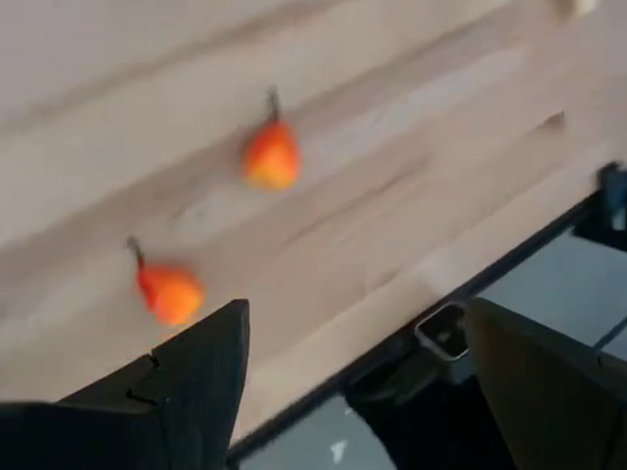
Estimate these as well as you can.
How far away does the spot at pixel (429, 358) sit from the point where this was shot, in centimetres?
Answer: 29 cm
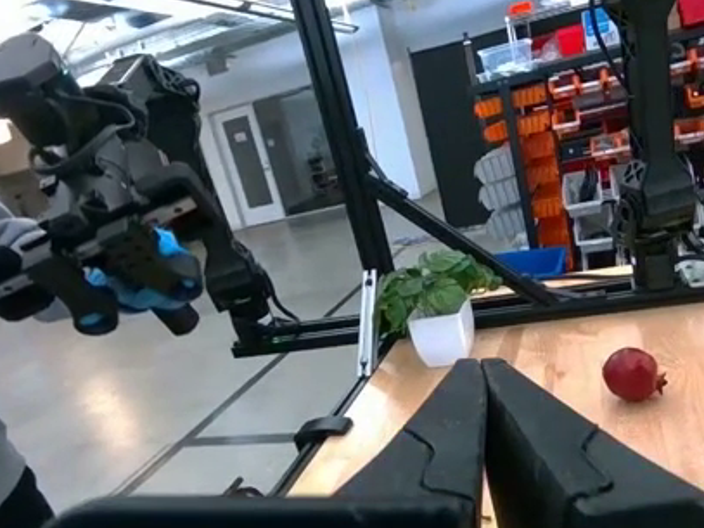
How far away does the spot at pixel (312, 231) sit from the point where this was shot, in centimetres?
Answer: 524 cm
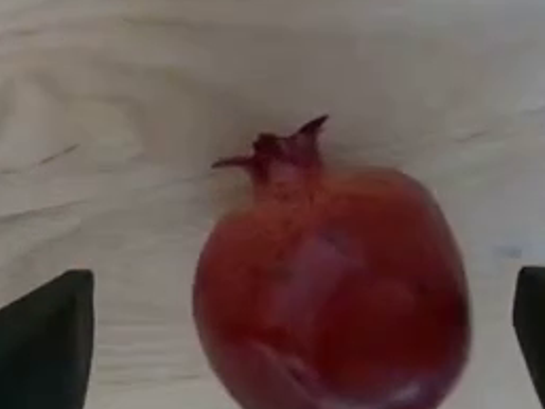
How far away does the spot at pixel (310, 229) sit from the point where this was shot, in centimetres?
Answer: 10 cm
